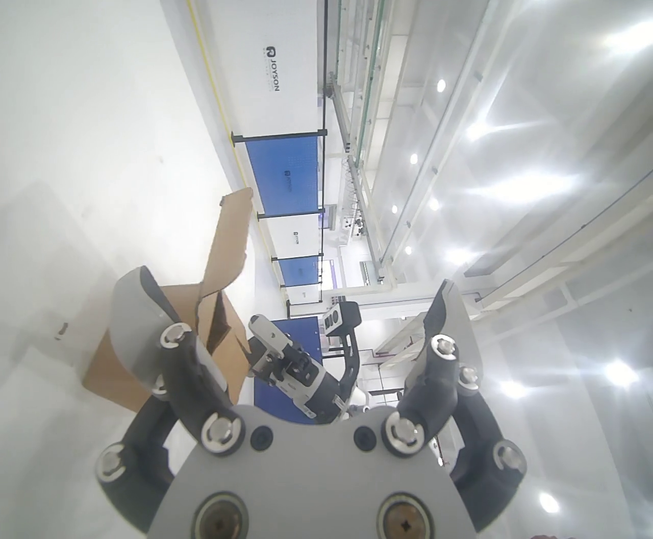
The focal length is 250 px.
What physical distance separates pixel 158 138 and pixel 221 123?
2.916 meters

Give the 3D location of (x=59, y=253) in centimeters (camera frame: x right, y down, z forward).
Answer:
(-16.0, -1.0, 14.2)

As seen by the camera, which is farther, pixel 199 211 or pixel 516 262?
pixel 516 262

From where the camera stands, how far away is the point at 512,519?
436.2 centimetres

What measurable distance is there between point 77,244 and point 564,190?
4953 mm

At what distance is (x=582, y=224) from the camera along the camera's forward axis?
3.379m

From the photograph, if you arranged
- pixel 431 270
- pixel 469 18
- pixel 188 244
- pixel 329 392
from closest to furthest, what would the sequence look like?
pixel 329 392 < pixel 188 244 < pixel 469 18 < pixel 431 270

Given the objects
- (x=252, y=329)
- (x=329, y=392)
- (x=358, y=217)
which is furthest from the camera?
(x=358, y=217)

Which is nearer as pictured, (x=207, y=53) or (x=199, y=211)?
(x=199, y=211)

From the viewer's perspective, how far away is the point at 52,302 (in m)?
0.134

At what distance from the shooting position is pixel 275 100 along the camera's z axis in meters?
2.618

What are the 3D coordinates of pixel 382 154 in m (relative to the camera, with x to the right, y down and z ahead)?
(1.668, -2.898, 6.127)

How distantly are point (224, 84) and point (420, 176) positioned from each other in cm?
405.6

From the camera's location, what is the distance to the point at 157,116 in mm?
269

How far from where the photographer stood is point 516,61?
305.2 centimetres

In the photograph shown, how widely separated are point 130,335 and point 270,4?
3.018 m

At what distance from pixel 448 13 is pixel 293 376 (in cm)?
568.9

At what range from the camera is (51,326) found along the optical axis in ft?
0.432

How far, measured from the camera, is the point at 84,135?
166 millimetres

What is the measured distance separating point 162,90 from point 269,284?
4.338 metres

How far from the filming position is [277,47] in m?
2.229

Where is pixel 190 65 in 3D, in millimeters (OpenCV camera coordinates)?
(-1036, -1663, 1882)

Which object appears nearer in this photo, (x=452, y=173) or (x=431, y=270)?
(x=452, y=173)
